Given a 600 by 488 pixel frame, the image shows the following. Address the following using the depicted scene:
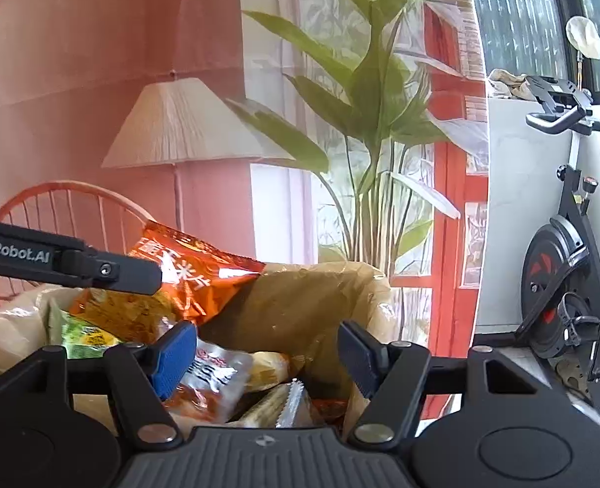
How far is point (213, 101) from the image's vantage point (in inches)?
19.01

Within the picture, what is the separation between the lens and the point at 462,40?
1.611 feet

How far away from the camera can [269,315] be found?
34.1 centimetres

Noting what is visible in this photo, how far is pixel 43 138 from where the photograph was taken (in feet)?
1.52

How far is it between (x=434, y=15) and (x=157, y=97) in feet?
1.46

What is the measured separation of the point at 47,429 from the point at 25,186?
60.2 cm

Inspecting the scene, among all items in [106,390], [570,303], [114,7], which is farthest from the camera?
[570,303]

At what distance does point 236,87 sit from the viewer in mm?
481

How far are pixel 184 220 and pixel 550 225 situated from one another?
4.001 ft

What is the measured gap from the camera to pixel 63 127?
0.46m

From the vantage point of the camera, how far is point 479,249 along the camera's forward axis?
0.59 m

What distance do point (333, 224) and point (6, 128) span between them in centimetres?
56.5

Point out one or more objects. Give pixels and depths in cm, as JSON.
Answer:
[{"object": "green pack", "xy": [85, 338], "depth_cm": 24.9}, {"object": "exercise bike", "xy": [575, 283], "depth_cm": 92.0}, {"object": "brown lined basket", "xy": [318, 298], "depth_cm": 32.7}, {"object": "tall orange chip bag", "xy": [194, 278], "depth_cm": 30.0}]

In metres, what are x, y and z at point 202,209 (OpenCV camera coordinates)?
(-0.141, -0.050, 0.525)

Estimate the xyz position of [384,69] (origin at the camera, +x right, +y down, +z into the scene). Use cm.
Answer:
(12.9, -25.3, 49.3)

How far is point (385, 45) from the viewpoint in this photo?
0.48 m

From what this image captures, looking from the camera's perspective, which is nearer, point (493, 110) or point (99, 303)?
point (99, 303)

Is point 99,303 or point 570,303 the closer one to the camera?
point 99,303
